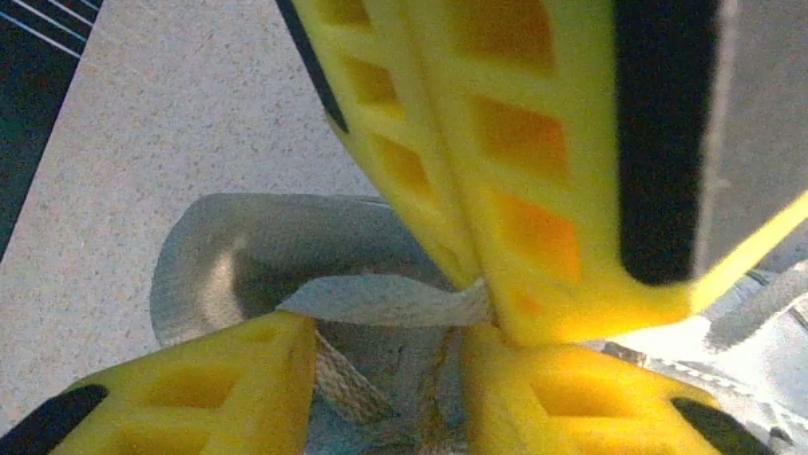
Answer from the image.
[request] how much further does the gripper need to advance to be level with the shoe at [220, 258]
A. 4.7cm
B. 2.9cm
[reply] A.
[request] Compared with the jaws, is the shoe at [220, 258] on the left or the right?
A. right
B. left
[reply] B.
